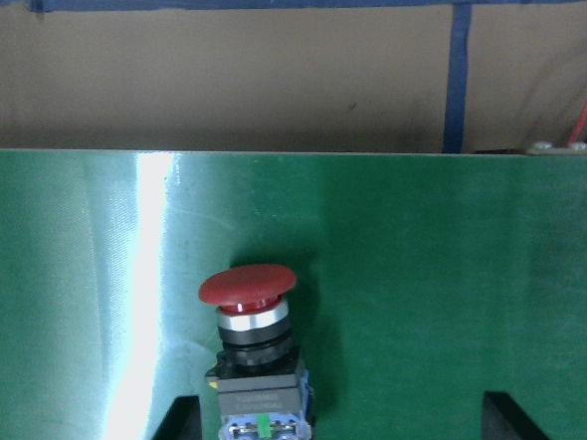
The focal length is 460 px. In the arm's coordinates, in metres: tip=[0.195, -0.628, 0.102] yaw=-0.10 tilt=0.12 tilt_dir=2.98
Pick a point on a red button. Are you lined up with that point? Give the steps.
Red button: at (248, 288)
Where the gripper would land: (343, 363)
Gap right in the picture ≈ -0.032 m
Gap up in the picture ≈ 0.040 m
Picture right, in the arm's axes = (cos(yaw), sin(yaw)) = (cos(-0.10), sin(-0.10)) = (0.995, -0.100)
Picture up, in the arm's axes = (-sin(yaw), cos(yaw)) = (0.100, 0.995)
Move = gap right × picture right + gap up × picture up = -0.032 × (0.995, -0.100) + 0.040 × (0.100, 0.995) = (-0.028, 0.043) m
Target = tip + move = (0.195, -0.628) + (-0.028, 0.043) = (0.167, -0.585) m
Length of the move = √((-0.028)² + 0.043²) = 0.051 m
Lined up (within 0.02 m)? 0.051 ≥ 0.02, so no
